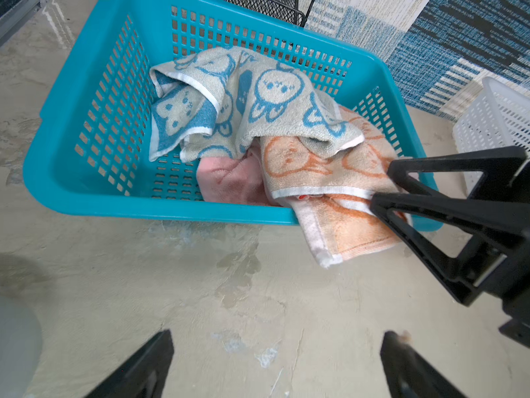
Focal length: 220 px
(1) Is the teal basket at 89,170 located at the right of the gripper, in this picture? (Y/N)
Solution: N
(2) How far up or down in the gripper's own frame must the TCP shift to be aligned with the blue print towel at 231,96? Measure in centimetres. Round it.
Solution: Shift 6 cm up.
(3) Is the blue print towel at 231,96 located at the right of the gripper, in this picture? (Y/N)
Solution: N
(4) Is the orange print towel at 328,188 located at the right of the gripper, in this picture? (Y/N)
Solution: Y
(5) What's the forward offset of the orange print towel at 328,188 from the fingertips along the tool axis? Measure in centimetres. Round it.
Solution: 9 cm in the pointing direction.
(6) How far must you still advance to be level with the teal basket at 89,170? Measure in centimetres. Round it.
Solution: About 10 cm along the axis.
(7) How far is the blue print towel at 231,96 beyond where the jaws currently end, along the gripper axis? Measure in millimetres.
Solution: Estimated 226 mm.
